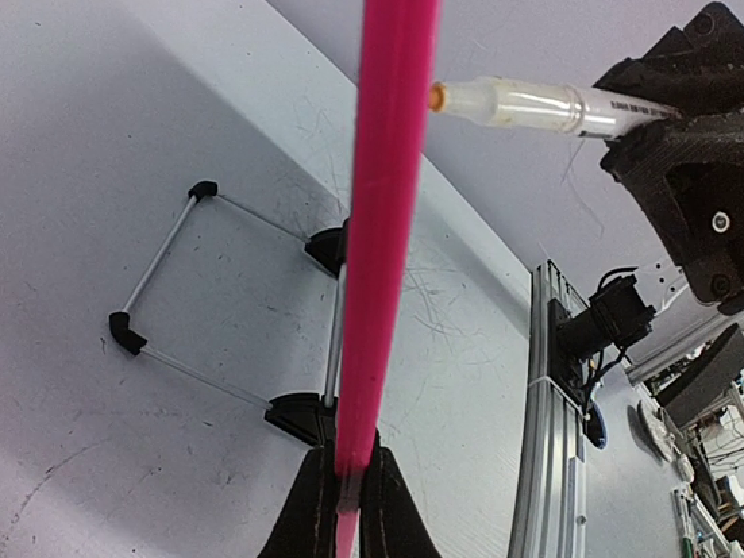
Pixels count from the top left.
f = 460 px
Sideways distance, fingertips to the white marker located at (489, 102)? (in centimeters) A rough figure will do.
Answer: 2 centimeters to the right, approximately.
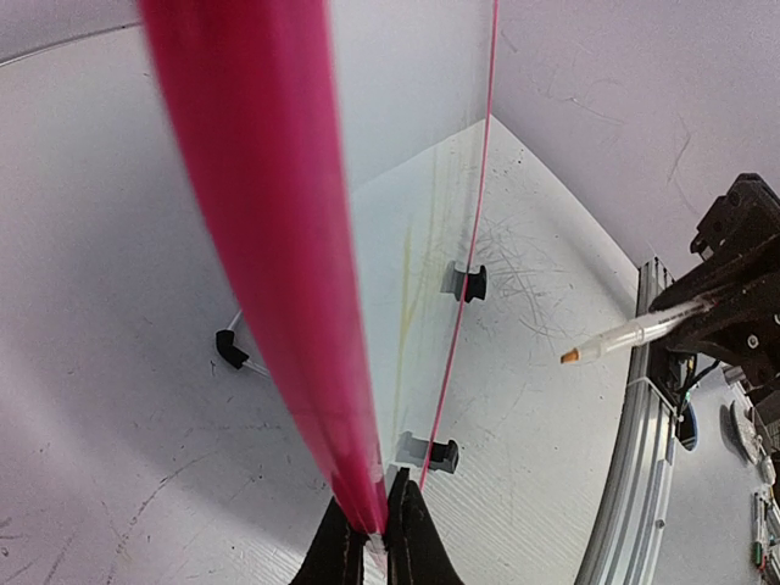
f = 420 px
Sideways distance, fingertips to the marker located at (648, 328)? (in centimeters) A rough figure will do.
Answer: 10 centimeters to the right, approximately.
